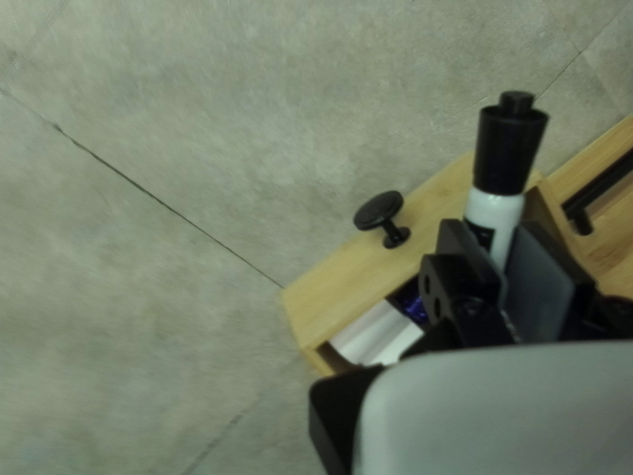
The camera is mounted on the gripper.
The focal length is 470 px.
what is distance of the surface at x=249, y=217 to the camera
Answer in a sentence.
I'd say 37 cm.

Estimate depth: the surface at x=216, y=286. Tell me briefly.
Estimated at 38 cm.

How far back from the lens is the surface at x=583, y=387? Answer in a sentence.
It's roughly 8 cm from the lens.

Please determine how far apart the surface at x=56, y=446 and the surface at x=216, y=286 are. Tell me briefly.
Best guess: 20 cm.

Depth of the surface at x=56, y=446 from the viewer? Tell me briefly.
Roughly 40 cm.

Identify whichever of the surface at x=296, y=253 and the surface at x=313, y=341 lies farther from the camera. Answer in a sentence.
It would be the surface at x=296, y=253.

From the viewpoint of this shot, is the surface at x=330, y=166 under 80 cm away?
yes

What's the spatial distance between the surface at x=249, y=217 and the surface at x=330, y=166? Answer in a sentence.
They're about 8 cm apart.

